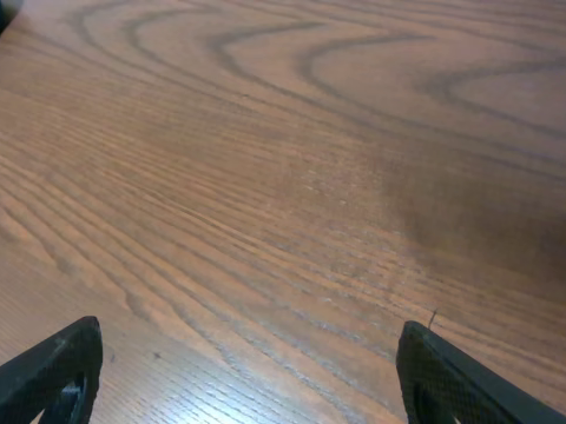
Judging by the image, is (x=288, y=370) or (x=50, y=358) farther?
(x=288, y=370)

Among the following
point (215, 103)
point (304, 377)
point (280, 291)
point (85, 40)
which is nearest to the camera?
point (304, 377)

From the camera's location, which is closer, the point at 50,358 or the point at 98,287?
the point at 50,358

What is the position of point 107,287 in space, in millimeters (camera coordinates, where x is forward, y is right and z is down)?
(301, -143, 62)

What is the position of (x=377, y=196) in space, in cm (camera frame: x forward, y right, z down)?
(27.5, 6.6, -1.1)

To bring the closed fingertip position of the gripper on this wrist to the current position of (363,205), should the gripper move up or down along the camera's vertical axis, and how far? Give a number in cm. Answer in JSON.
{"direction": "up", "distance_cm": 3.9}

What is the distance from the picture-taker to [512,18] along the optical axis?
0.963 feet

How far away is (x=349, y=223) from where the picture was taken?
273 millimetres

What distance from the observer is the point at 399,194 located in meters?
0.272

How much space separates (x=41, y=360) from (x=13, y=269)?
33.3 cm

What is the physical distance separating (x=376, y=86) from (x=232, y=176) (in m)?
0.132

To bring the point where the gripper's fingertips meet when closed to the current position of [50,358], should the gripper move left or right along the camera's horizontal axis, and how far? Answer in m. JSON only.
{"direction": "left", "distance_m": 0.035}

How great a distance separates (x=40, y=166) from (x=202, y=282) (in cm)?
22.0

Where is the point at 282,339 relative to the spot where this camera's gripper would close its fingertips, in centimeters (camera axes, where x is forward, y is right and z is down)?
(16.4, 0.8, 5.2)

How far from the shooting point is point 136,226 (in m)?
0.313

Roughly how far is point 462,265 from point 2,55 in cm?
53.9

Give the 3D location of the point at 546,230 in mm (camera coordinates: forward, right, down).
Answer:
(245, 159, 11)

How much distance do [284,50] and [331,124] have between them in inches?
3.49

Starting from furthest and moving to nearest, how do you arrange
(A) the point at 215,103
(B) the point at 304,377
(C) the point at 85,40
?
(C) the point at 85,40
(A) the point at 215,103
(B) the point at 304,377

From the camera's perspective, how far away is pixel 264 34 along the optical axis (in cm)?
34.5

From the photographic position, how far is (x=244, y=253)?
0.284 m

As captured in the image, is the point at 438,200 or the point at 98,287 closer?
the point at 438,200

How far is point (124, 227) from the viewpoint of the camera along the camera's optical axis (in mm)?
315

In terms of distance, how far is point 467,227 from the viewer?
25.5 centimetres

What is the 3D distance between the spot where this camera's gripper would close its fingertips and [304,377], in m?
0.171

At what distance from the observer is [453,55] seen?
0.969 feet

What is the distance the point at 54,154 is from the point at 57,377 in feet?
1.167
